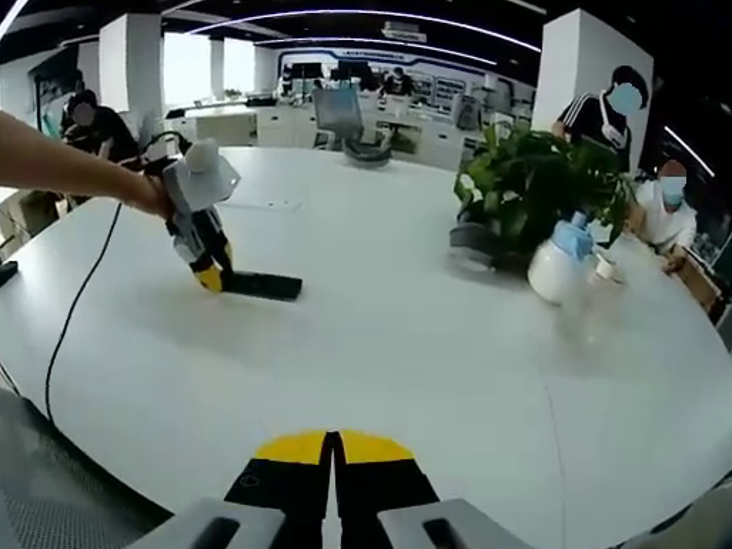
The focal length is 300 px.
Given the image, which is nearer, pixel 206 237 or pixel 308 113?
pixel 206 237

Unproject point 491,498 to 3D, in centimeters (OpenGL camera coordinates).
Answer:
(12.6, -20.6, -20.6)

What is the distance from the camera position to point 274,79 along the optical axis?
195.55 inches

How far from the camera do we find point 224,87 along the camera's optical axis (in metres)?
4.497

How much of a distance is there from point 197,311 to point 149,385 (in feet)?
0.421

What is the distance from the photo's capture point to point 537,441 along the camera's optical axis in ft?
0.844

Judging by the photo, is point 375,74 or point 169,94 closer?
point 169,94

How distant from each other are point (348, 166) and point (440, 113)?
2732 mm

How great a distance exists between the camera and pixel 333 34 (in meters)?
4.405

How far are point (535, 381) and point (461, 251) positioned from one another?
0.261 m

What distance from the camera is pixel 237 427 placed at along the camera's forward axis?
24.0cm

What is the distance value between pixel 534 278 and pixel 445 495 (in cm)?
39.5

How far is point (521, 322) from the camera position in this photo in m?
0.416

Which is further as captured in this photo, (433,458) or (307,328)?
(307,328)

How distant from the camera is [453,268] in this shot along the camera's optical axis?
513mm

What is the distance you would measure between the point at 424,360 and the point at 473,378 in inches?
2.53

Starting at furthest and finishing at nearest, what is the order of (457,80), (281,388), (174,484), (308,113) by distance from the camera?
(457,80)
(308,113)
(281,388)
(174,484)

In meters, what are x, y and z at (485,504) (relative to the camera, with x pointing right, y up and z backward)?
(0.119, -0.208, -0.202)

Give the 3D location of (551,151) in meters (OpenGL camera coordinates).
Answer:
(0.352, 0.231, -0.450)

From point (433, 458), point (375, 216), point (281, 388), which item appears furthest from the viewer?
point (375, 216)

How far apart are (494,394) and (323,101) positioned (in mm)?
2473

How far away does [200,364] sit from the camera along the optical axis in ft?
0.951

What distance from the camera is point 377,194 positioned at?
75.6 cm
